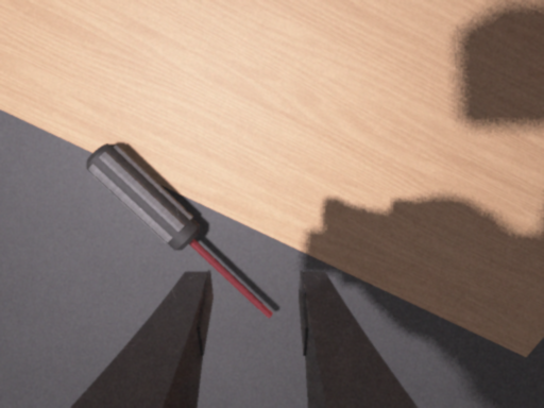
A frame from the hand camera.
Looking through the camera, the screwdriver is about 233 millimetres away.
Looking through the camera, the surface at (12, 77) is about 240 millimetres away.
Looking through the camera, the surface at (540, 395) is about 279 millimetres away.
